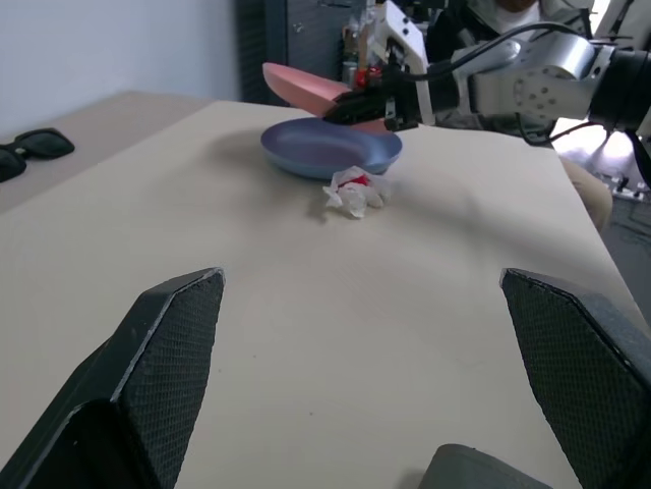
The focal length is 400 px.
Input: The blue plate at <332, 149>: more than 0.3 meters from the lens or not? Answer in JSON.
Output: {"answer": true}
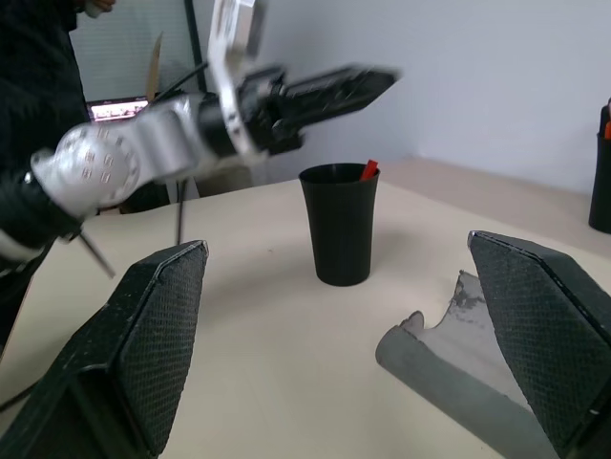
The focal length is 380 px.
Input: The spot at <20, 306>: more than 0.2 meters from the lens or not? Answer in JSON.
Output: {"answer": true}
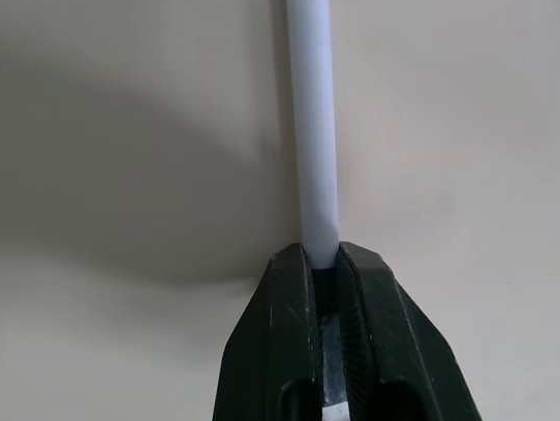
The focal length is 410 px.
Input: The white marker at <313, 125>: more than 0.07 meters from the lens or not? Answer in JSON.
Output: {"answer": true}
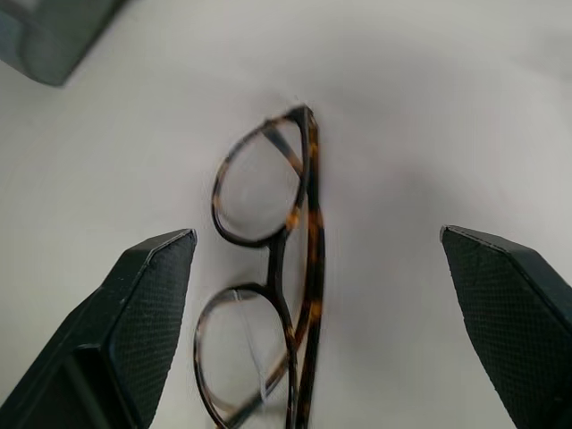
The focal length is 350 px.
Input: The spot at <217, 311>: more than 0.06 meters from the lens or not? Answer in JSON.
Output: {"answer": true}
